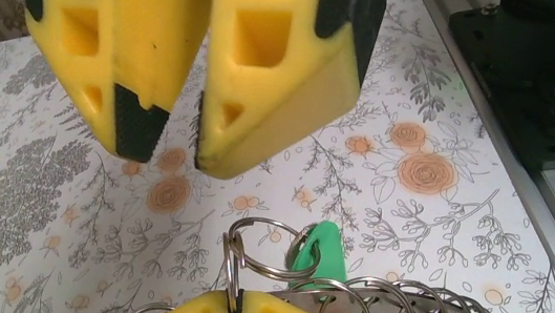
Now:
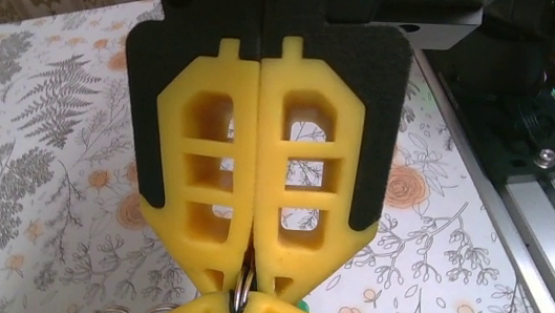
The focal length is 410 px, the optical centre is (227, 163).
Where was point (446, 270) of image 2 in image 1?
[473, 255]
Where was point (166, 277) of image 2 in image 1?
[191, 258]
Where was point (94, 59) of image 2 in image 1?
hidden
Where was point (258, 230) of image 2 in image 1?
moved
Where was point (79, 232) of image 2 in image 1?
[111, 216]
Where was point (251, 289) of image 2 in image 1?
moved
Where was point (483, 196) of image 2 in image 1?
[515, 183]
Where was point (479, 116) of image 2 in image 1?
[514, 103]
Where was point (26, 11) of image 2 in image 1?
hidden
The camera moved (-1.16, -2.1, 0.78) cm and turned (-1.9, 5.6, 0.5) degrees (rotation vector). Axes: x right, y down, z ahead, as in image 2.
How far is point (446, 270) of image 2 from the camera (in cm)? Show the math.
Same point in image 1: (473, 255)
Lens distortion: small
With the camera's turn undone = (473, 255) rotated by (1.9, -5.6, -0.5) degrees = (421, 235)
Parallax in y = 235 − 270 = -35 px
Pixels from centre = 235 − 163 = 72 px
Depth = (focal length × move down − pixels from centre × move ahead) ÷ parallax = (410 × (-2.1) − 72 × 0.78) ÷ (-35) = (-861 − 56.16) ÷ (-35) = -917.16 ÷ (-35) = 26.2 cm
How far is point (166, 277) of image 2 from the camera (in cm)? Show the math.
Same point in image 1: (191, 258)
Lens distortion: small
With the camera's turn undone = (191, 258) rotated by (1.9, -5.6, -0.5) degrees = (151, 245)
Parallax in y = 245 − 277 = -32 px
Pixels from centre = 245 − 163 = 82 px
Depth = (focal length × move down − pixels from centre × move ahead) ÷ parallax = (410 × (-2.1) − 82 × 0.78) ÷ (-32) = (-861 − 63.96) ÷ (-32) = -924.96 ÷ (-32) = 28.9 cm
